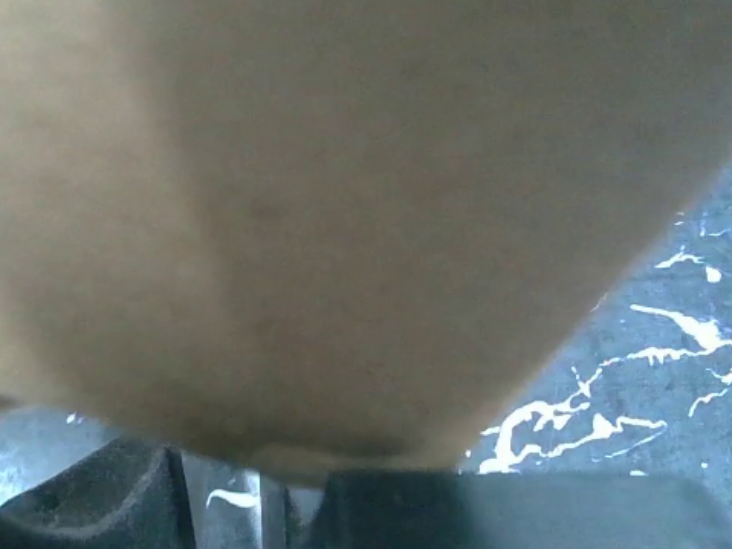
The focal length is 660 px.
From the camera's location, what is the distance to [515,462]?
0.24m

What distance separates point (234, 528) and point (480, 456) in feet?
0.29

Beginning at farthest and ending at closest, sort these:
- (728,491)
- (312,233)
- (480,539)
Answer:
1. (728,491)
2. (312,233)
3. (480,539)

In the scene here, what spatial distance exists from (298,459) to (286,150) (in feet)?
0.16

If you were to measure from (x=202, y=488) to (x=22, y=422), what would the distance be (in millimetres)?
66

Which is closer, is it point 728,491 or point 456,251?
point 456,251

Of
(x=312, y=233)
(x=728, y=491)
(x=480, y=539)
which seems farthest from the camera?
(x=728, y=491)

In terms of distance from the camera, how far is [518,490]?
35 mm

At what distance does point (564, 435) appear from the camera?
0.818ft

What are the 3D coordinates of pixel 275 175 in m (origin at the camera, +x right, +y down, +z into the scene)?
(-0.007, -0.008, 0.052)

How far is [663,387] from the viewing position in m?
0.27

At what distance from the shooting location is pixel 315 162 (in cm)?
5.1

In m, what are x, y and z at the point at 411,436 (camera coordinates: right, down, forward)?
(0.005, 0.018, 0.075)

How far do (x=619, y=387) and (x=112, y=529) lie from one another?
0.23m

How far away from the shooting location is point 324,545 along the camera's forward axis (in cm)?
4.4

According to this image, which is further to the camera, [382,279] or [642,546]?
[382,279]

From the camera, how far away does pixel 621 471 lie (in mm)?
249

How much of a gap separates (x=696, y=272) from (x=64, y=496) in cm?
27.2

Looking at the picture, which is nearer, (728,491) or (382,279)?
(382,279)

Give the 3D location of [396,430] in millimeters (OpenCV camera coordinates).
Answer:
(3, 17, 74)

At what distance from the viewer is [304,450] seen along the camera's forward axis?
0.254 ft

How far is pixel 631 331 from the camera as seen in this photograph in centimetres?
27.0
